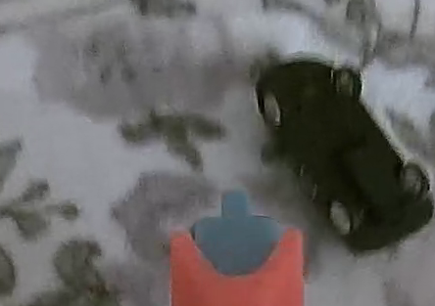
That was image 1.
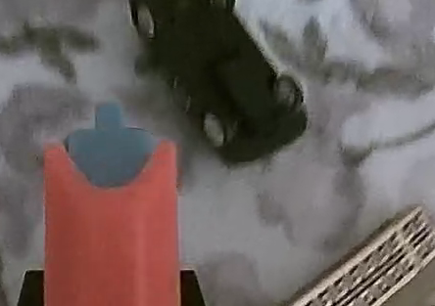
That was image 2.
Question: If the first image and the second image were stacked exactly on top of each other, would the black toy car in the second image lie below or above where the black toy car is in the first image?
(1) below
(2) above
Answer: (2)

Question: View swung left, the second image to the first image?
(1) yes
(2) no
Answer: (1)

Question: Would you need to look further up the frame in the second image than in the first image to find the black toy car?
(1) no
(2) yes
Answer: (2)

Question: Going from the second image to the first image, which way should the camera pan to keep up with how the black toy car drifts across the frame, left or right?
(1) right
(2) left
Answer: (1)

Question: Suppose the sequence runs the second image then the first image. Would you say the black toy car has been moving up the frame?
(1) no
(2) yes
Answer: (1)

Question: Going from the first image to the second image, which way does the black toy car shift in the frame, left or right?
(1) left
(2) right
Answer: (1)

